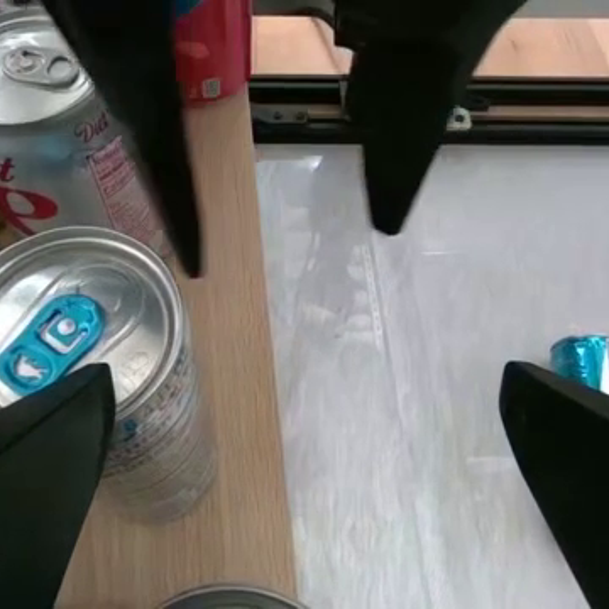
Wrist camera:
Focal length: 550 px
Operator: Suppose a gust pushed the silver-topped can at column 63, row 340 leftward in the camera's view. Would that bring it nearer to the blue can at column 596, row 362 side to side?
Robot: No.
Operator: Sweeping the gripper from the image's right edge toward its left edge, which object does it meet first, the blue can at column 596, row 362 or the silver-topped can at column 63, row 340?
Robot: The blue can.
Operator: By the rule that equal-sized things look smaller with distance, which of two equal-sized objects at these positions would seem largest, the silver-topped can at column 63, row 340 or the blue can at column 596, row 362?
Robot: The silver-topped can.
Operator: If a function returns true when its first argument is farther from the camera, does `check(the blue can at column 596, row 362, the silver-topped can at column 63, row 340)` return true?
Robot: Yes.
